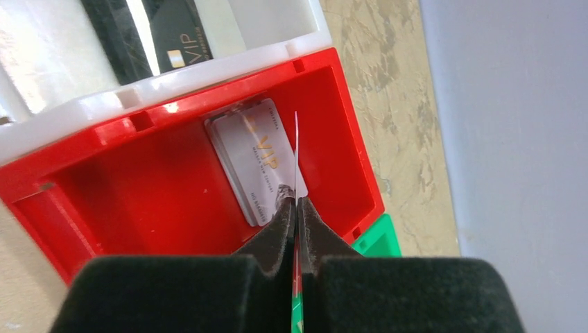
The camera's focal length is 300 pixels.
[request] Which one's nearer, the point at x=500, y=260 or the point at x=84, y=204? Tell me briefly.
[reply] the point at x=84, y=204
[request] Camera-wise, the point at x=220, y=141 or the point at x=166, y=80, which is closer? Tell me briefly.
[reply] The point at x=166, y=80 is the nearer one.
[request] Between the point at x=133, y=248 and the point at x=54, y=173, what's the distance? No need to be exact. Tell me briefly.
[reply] I get 8 centimeters.
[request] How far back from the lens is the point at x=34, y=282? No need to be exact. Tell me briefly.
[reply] 16 centimeters, roughly.
